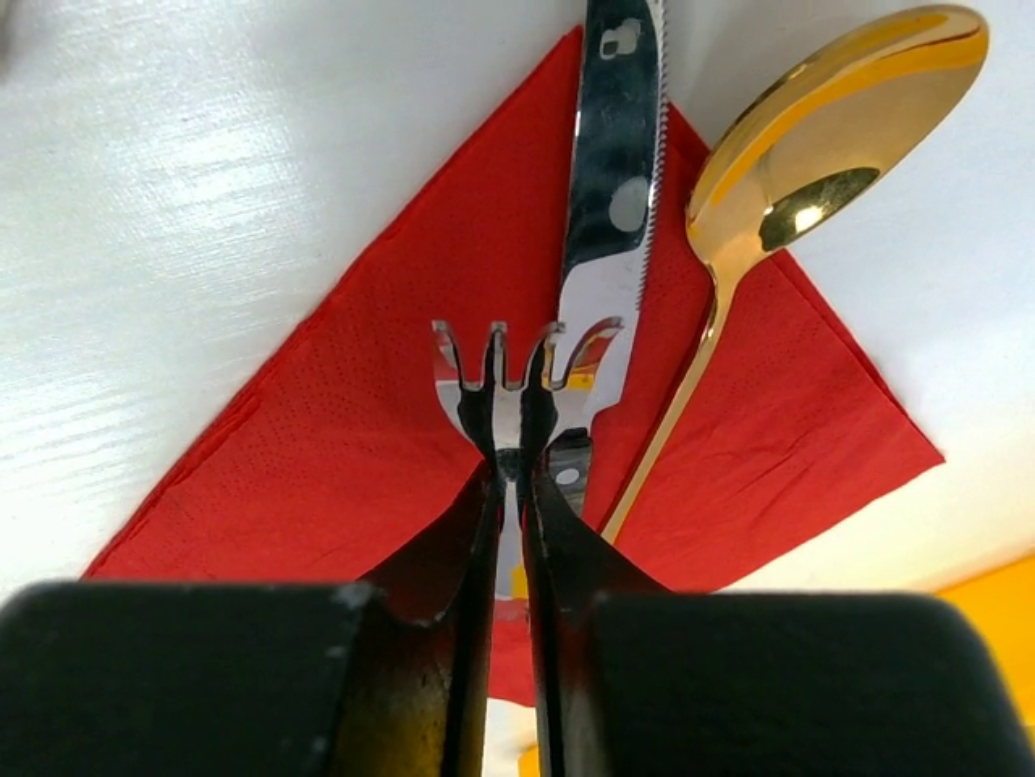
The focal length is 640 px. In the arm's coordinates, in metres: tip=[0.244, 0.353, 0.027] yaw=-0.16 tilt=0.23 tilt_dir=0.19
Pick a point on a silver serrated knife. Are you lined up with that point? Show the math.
Silver serrated knife: pixel (620, 120)
Going straight down, the gripper lands at: (501, 437)
Error right in the image ≈ 0.019 m
Error up in the image ≈ 0.078 m
Image right, in the arm's axes = (cos(yaw), sin(yaw)) = (cos(-0.16), sin(-0.16)) = (0.987, -0.159)
Image up, in the arm's axes = (-sin(yaw), cos(yaw)) = (0.159, 0.987)
Move = error right * image right + error up * image up = 0.019 * (0.987, -0.159) + 0.078 * (0.159, 0.987) = (0.031, 0.074) m
Goal = tip + move = (0.244, 0.353) + (0.031, 0.074) = (0.275, 0.427) m
Distance to move = sqrt(0.031^2 + 0.074^2) = 0.080 m
Lined up (within 0.02 m)? 0.080 >= 0.02, so no
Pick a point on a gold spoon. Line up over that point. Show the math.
Gold spoon: pixel (825, 133)
Going straight down, the gripper lands at: (501, 437)
Error right in the image ≈ 0.046 m
Error up in the image ≈ 0.079 m
Image right, in the arm's axes = (cos(yaw), sin(yaw)) = (cos(-0.16), sin(-0.16)) = (0.987, -0.159)
Image up, in the arm's axes = (-sin(yaw), cos(yaw)) = (0.159, 0.987)
Move = error right * image right + error up * image up = 0.046 * (0.987, -0.159) + 0.079 * (0.159, 0.987) = (0.058, 0.071) m
Goal = tip + move = (0.244, 0.353) + (0.058, 0.071) = (0.302, 0.424) m
Distance to move = sqrt(0.058^2 + 0.071^2) = 0.092 m
Lined up already (within 0.02 m)? 0.092 >= 0.02, so no
